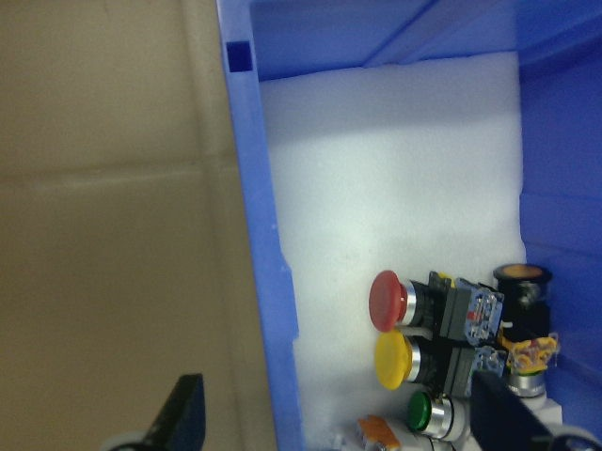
Operator: Does the point at <242, 375> fall at a range of less than 10 cm from the camera? (yes/no)
Robot: no
Operator: Any idea how far the point at <466, 231> is from the point at <146, 43> (centimeters)?
Robot: approximately 24.4 cm
Operator: Depth estimate for the point at <456, 396>, please. I need it in centimeters.
Robot: approximately 27.1 cm
Operator: The point at <146, 43> is how far from the camera (centimeters)?
Robot: approximately 27.0 cm
